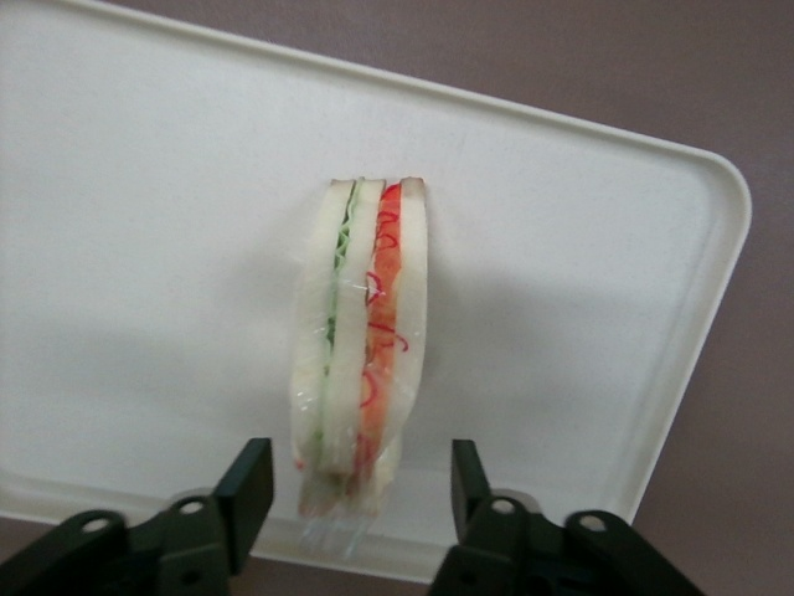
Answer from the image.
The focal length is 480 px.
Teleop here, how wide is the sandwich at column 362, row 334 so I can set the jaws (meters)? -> 0.050 m
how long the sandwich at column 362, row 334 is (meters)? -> 0.146 m
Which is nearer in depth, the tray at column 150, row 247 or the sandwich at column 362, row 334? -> The sandwich
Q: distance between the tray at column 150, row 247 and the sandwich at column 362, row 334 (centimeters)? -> 13.1 cm
